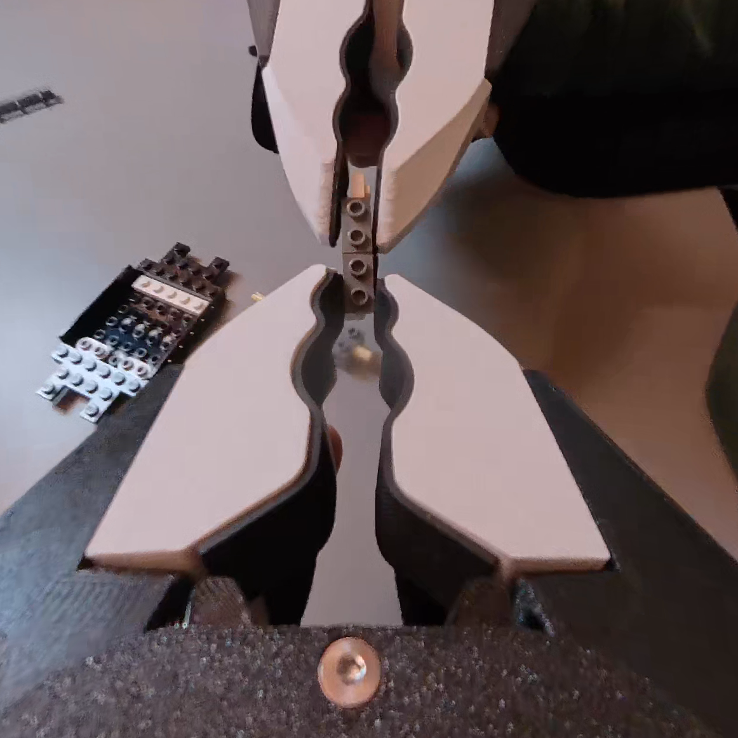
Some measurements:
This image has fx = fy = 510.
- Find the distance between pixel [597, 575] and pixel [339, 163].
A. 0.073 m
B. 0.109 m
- B
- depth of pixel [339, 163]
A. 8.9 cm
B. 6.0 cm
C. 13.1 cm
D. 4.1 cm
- C
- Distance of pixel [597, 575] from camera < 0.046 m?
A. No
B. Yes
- A
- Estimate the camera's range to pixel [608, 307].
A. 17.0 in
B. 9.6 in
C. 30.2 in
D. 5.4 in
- B
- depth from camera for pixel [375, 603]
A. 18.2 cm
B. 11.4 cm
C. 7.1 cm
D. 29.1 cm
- A
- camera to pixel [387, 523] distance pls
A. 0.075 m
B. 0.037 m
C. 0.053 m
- A
